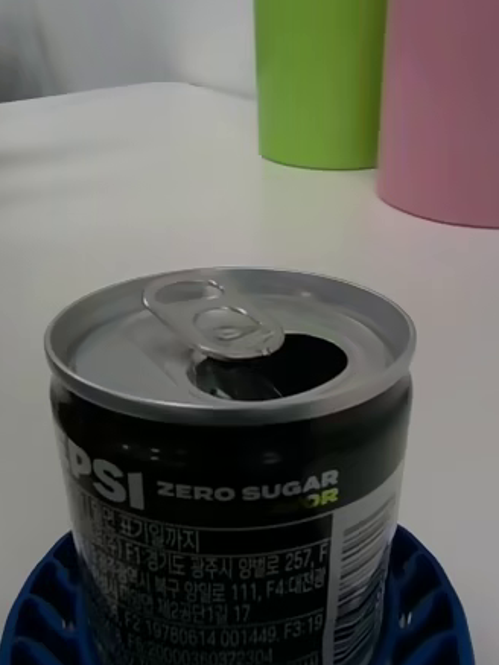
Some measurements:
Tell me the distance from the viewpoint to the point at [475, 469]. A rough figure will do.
Roughly 21 cm from the viewpoint.
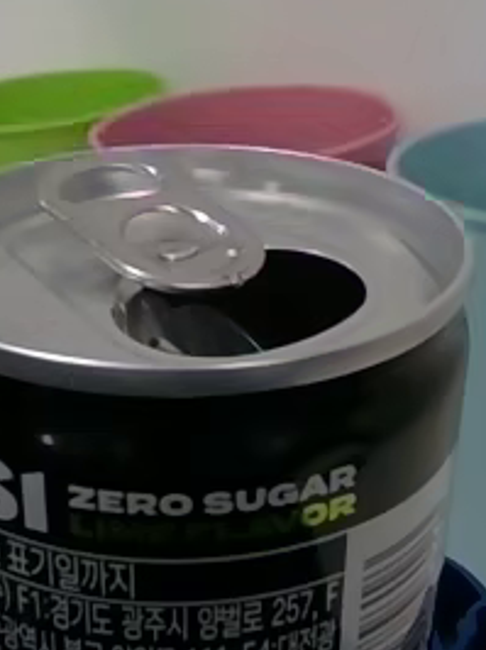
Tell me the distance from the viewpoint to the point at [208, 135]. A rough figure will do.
Roughly 57 cm from the viewpoint.
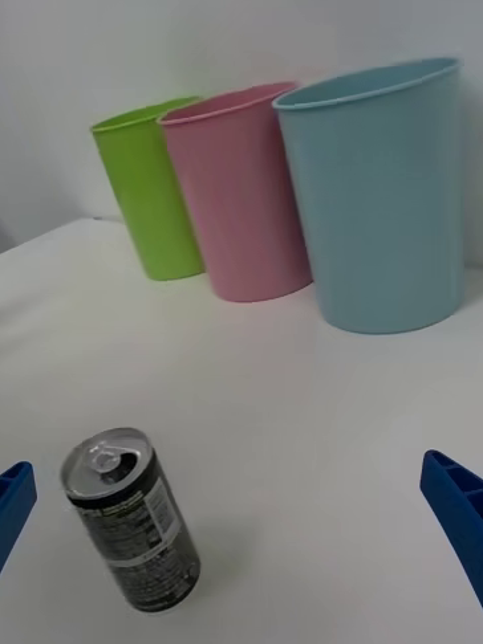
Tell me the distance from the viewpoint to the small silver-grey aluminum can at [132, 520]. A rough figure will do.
Roughly 27 cm from the viewpoint.
